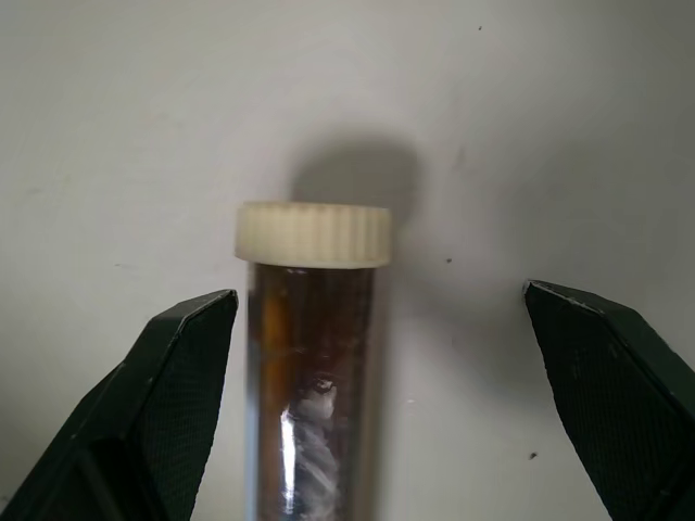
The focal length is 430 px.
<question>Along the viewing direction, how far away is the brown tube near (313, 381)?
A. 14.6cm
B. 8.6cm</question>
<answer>B</answer>
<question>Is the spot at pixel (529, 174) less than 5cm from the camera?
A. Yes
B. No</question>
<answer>B</answer>
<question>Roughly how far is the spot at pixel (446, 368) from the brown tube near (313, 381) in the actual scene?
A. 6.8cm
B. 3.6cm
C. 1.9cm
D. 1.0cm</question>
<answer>B</answer>
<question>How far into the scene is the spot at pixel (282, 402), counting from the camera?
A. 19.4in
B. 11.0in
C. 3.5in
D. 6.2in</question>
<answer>C</answer>
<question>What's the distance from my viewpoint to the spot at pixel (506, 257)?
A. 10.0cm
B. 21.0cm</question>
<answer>A</answer>
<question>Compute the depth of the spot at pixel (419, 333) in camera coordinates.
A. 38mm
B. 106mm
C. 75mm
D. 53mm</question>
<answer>B</answer>
